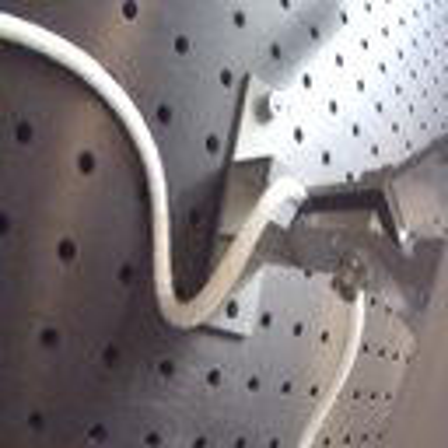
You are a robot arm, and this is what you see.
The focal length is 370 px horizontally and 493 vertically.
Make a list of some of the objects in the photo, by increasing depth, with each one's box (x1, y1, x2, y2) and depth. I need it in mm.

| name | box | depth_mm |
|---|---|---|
| thin white cord | [0, 14, 304, 329] | 102 |
| metal bracket | [206, 74, 298, 336] | 170 |

